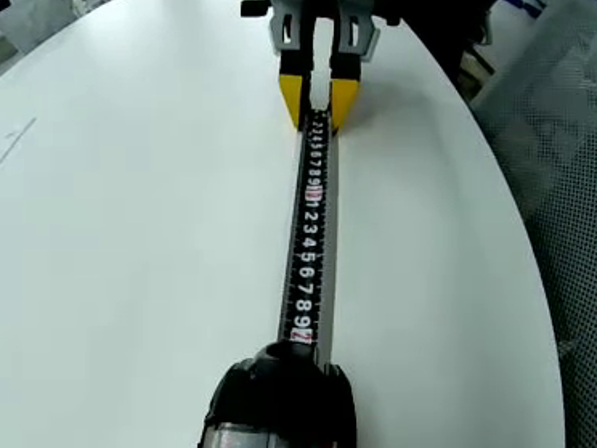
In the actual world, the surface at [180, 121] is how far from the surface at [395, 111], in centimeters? 20.5 cm
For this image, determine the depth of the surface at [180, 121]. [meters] 0.314 m
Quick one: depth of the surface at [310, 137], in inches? 10.8 in
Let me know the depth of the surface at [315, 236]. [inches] 8.4 in
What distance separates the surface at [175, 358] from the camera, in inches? 6.5 in
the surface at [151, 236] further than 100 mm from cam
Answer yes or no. Yes
